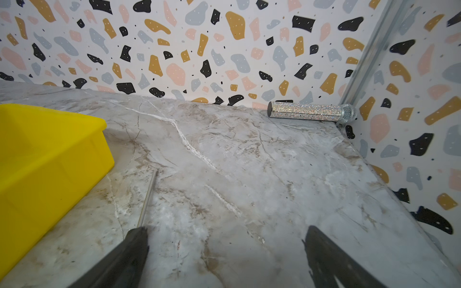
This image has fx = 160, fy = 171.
To put the glittery silver cylinder at the silver shaft, which way in the frame must it move? Answer with up or down.
Down.

Across the image, toward the glittery silver cylinder, which way does the silver shaft need to go? Left or right?
Right.

To reach the glittery silver cylinder, which is stationary, would the silver shaft move closer to the camera or farther from the camera?
Farther.

